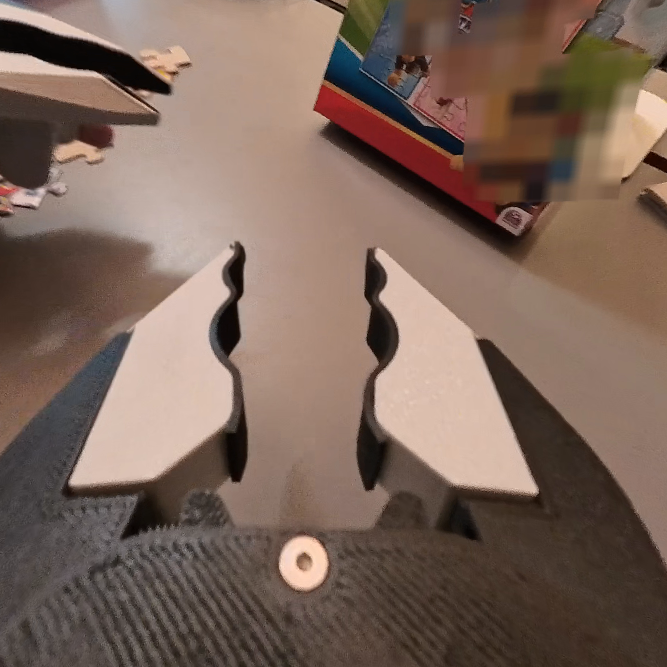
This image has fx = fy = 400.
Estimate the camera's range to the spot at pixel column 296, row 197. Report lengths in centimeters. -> roughly 26.8 cm
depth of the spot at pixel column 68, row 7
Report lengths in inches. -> roughly 14.4 in
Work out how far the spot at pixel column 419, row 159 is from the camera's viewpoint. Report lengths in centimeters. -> roughly 26.3 cm
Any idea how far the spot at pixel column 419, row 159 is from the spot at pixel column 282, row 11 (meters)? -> roughly 0.304 m
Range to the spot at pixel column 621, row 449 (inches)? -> roughly 8.3 in
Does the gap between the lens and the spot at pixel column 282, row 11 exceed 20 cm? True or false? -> true
